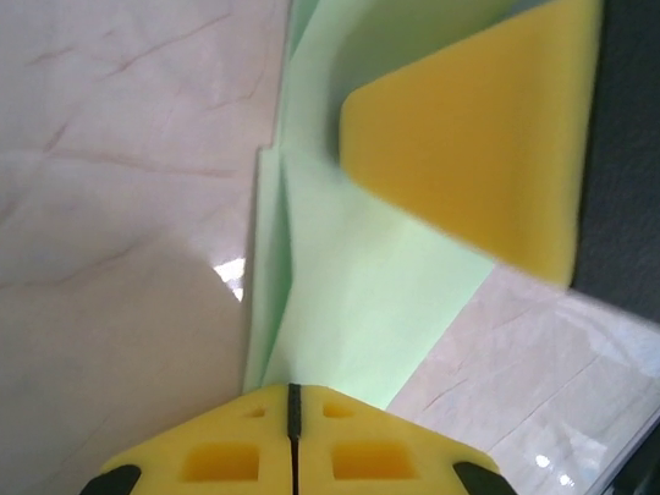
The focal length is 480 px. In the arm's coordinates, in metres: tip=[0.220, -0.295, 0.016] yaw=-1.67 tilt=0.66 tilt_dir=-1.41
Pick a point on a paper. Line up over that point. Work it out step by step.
Paper: at (358, 291)
Going straight down, the gripper lands at: (285, 405)
Offset right in the image ≈ 0.018 m
Offset up in the image ≈ 0.020 m
Image right, in the arm's axes = (cos(yaw), sin(yaw)) = (cos(-1.67), sin(-1.67)) = (-0.099, -0.995)
Image up, in the arm's axes = (-sin(yaw), cos(yaw)) = (0.995, -0.099)
Move = offset right * image right + offset up * image up = 0.018 * (-0.099, -0.995) + 0.020 * (0.995, -0.099) = (0.018, -0.020) m
New position = tip + move = (0.220, -0.295) + (0.018, -0.020) = (0.238, -0.315) m
Distance to move = sqrt(0.018^2 + (-0.020)^2) = 0.027 m
Already lined up (within 0.02 m)? 0.027 >= 0.02, so no
